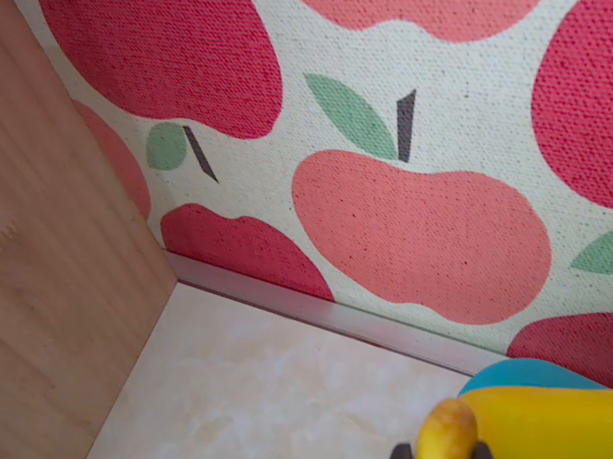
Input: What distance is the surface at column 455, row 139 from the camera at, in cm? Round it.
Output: 25 cm
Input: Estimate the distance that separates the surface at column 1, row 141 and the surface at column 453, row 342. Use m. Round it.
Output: 0.29 m
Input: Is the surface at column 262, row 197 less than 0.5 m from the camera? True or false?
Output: true
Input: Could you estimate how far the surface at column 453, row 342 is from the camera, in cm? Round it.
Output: 33 cm
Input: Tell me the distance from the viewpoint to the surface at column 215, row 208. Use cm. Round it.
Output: 42 cm
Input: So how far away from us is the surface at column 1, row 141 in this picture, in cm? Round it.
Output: 29 cm
